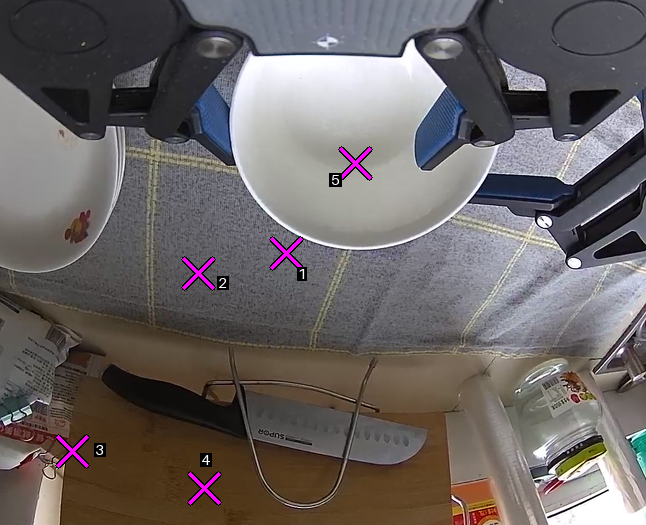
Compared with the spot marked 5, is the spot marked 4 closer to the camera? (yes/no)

no

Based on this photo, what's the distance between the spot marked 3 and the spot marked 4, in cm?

11.7 cm

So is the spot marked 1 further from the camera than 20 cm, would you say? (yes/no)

yes

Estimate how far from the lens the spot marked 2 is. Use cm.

29.1 cm

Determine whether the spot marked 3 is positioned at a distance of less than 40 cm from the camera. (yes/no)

yes

